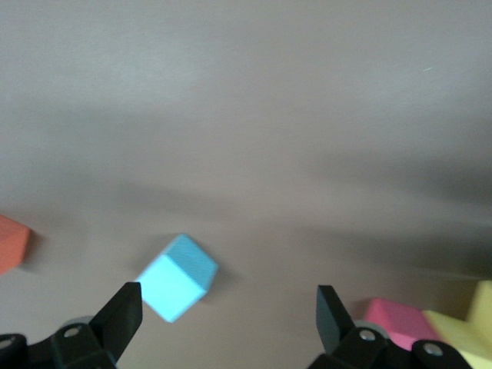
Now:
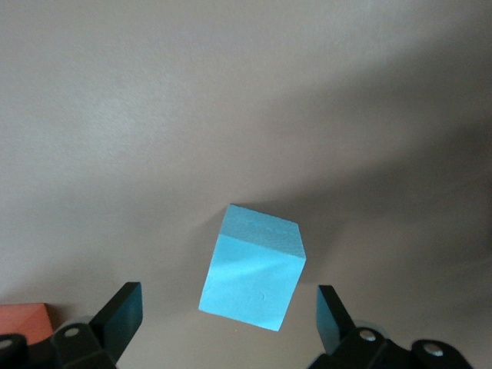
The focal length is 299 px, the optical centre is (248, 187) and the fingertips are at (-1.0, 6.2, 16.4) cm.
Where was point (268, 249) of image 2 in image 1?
[188, 276]
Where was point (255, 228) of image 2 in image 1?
[189, 258]
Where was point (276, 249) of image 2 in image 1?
[193, 278]
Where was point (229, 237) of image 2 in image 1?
[170, 258]
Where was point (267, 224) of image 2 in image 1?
[198, 258]
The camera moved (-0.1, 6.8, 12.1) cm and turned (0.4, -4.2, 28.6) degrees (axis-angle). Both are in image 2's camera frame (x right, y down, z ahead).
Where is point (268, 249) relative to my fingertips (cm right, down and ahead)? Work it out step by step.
Same point in image 1: (188, 276)
Lens distortion: small
With the camera's turn undone = (188, 276) rotated by (-0.4, 4.2, -28.6) degrees = (259, 290)
Parallax in y = 290 - 249 = 41 px
Pixels from centre = 290 - 187 = 103 px
Depth = (focal length * move down - pixels from centre * move ahead) / parallax = (299 * 6.8 - 103 * 12.1) / 41 = (2033.2 - 1246.3) / 41 = 786.9 / 41 = 19.2 cm
Right of the camera = (x - centre x) * depth / focal length = (268 - 248) * 19.2 / 299 = 1.3 cm
Down from the camera = (y - centre y) * depth / focal length = (249 - 187) * 19.2 / 299 = 4.0 cm
Offset = (right, down, depth) - fingertips = (1.3, 4.0, 19.2) - (-1.0, 6.2, 16.4) = (2.3, -2.2, 2.8) cm
If I closed now, would that point be between the fingertips? no
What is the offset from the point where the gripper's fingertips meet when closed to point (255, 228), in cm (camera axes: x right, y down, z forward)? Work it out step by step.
Same point in image 1: (189, 258)
Lens distortion: small
With the camera's turn undone = (189, 258) rotated by (-0.4, 4.2, -28.6) degrees = (252, 274)
Parallax in y = 274 - 228 = 46 px
Pixels from centre = 274 - 187 = 87 px
Depth = (focal length * move down - pixels from centre * move ahead) / parallax = (299 * 6.8 - 87 * 12.1) / 46 = (2033.2 - 1052.7) / 46 = 980.5 / 46 = 21.3 cm
Right of the camera = (x - centre x) * depth / focal length = (255 - 248) * 21.3 / 299 = 0.5 cm
Down from the camera = (y - centre y) * depth / focal length = (228 - 187) * 21.3 / 299 = 2.9 cm
Offset = (right, down, depth) - fingertips = (0.5, 2.9, 21.3) - (-1.0, 6.2, 16.4) = (1.5, -3.3, 4.9) cm
If I closed now, would that point be between the fingertips? no
